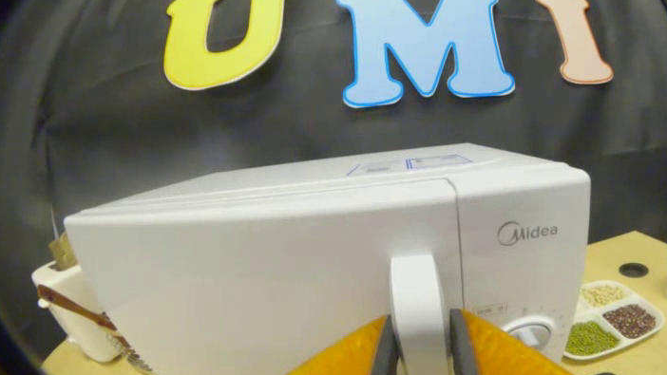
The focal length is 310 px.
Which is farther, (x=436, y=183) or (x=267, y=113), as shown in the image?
(x=267, y=113)

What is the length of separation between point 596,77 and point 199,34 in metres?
0.947

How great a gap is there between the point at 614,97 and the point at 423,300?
2.494 feet

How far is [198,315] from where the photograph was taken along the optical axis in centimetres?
18.0

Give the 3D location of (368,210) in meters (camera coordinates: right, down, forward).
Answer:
(0.016, 0.012, 0.140)

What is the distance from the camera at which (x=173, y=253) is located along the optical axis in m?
0.171

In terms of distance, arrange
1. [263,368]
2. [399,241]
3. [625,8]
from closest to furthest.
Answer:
[399,241]
[263,368]
[625,8]

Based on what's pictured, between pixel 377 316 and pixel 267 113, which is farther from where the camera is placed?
pixel 267 113

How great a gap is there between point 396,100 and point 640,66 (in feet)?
2.274

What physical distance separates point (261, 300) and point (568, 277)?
17.9cm

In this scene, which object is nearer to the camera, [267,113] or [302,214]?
[302,214]

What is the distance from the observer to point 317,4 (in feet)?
1.800

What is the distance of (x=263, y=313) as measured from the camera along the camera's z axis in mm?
166

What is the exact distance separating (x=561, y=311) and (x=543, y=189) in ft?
0.321

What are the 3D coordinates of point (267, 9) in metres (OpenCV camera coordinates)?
(-0.178, -0.434, 0.559)

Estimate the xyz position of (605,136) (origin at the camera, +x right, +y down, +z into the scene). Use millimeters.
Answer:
(600, -133, 469)

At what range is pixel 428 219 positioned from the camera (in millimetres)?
136

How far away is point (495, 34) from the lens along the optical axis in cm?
50.5

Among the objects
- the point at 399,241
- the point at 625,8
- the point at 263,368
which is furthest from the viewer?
the point at 625,8

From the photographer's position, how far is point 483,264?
0.444 feet

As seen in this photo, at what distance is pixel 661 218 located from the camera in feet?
1.411

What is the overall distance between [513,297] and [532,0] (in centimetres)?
76.9

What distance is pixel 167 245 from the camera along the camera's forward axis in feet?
0.559
